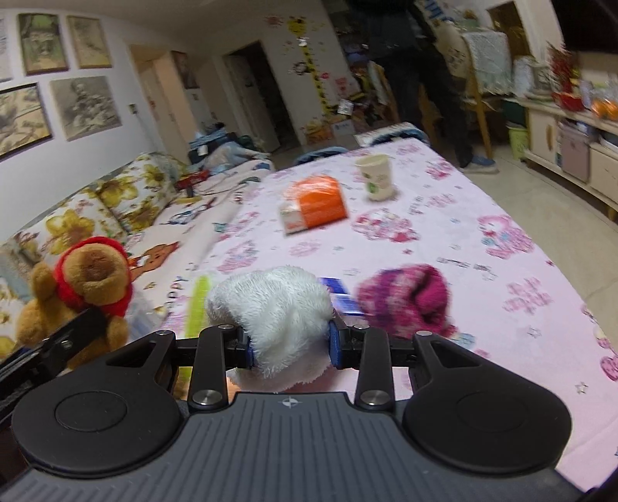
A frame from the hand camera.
The actual distance between the point at (119, 56) and the point at (66, 148) is close to 93.2 centimeters.
Between the point at (74, 159) and the point at (375, 352), the distance is 157.4 centimeters.
As far as I can tell, the point at (66, 148) is 102.5 centimeters from the camera.
From the camera, the point at (119, 56) is more distant than the point at (74, 159) by 32.5 centimeters.
The distance of the point at (339, 378) from the point at (375, 343) is about 12.6 centimeters.
From the lens, the point at (445, 198) is about 36.0 centimeters away.
Ranking the point at (375, 352) and the point at (339, 378) by depth, the farther comes out as the point at (339, 378).
